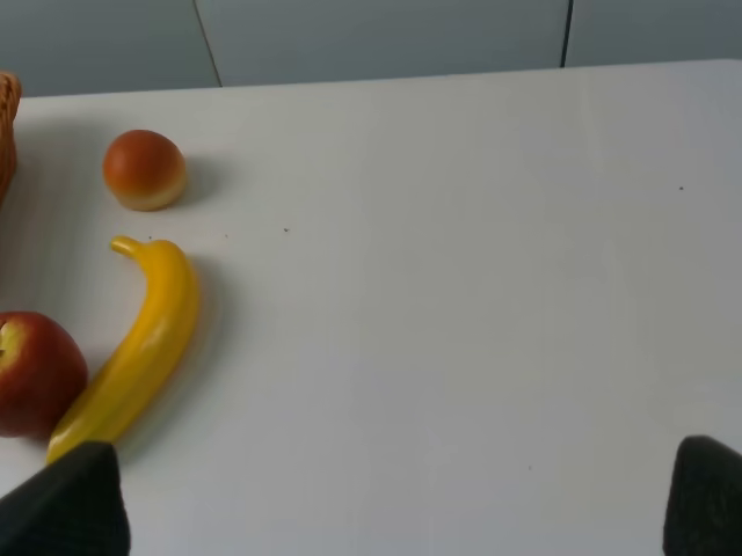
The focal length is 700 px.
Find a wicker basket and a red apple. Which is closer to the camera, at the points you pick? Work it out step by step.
Wicker basket: at (8, 81), depth ≈ 59.5 cm
Red apple: at (42, 361), depth ≈ 43.8 cm
Depths: 43.8 < 59.5
Closer to the camera: red apple
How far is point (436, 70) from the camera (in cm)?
77.1
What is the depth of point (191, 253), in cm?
56.0
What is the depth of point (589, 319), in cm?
49.6
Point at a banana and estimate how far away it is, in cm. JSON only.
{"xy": [140, 365], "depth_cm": 46.8}
